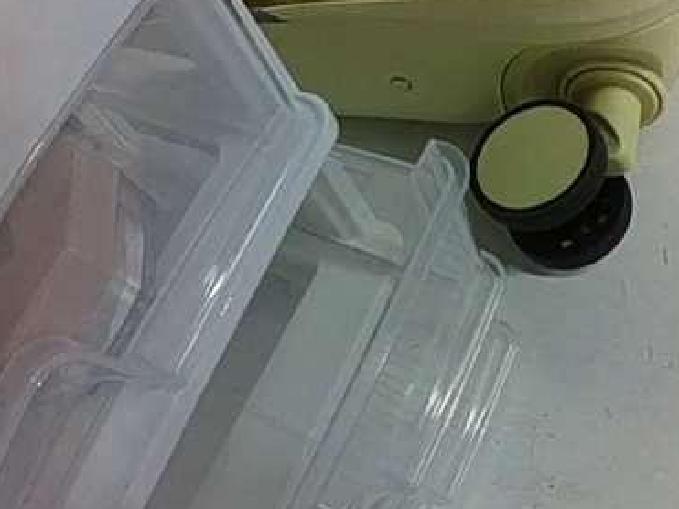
Weighing the point at (348, 11) against the point at (182, 367) for camera distance, the nearer is the point at (182, 367).
In camera coordinates, the point at (96, 6) has a depth of 8.2 cm.
The camera depth at the point at (269, 8) is 22.6 cm.
The distance between the lens and the point at (650, 422) is 21.1 cm.
The picture puts the point at (425, 418) at a depth of 24.4 cm.
The camera sees the point at (559, 235) at a depth of 23.8 cm.
The Euclidean distance from the point at (348, 11) to the point at (650, 422) measures 19.0 cm.
